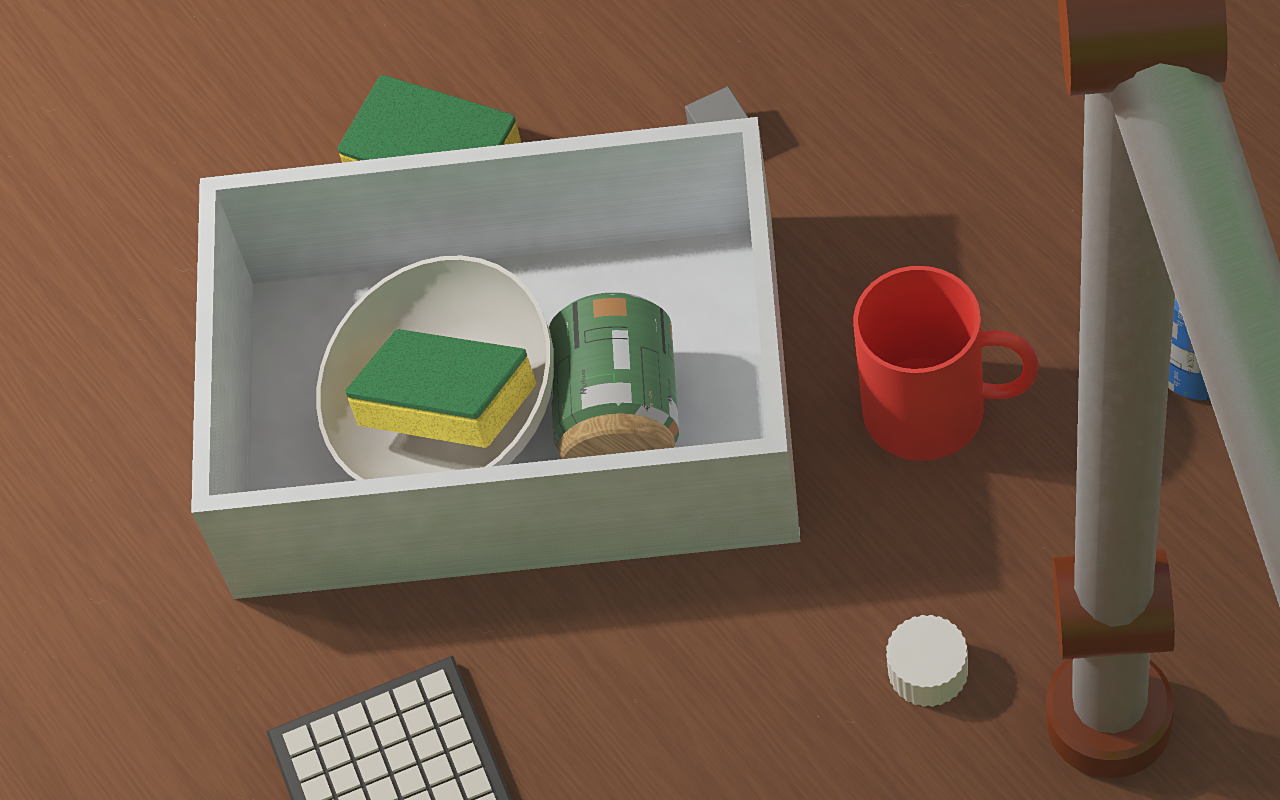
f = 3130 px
Query: Give the depth of the cap at 927,660 relative to the camera.
(A) 2.0 m
(B) 6.7 m
(C) 3.6 m
Result: A
Query: Give me the depth of the jar at 613,377.
(A) 2.0 m
(B) 3.1 m
(C) 1.4 m
Result: A
Query: If I drew a straight line from the sponge at 441,387 to the mug at 920,337, how long would it be?
(A) 0.5 m
(B) 0.1 m
(C) 0.2 m
(D) 0.3 m
Result: D
Query: Estimate the distance from the camera to the mug at 920,337.
(A) 0.5 m
(B) 4.2 m
(C) 1.1 m
(D) 2.1 m
Result: D
Query: Distance between the point at 1045,47 and the jar at 613,377 please
(A) 1.4 m
(B) 0.8 m
(C) 2.4 m
(D) 0.4 m
Result: D
Query: Which is further into the scene, the point at 192,721 or the point at 1135,209?
(A) the point at 192,721
(B) the point at 1135,209
Result: A
Query: Let me know whether the point at 965,779 is farther from the camera than 4 m.
(A) No
(B) Yes
Result: A
Query: Let me know the depth of the point at 552,318.
(A) 1.3 m
(B) 2.2 m
Result: B
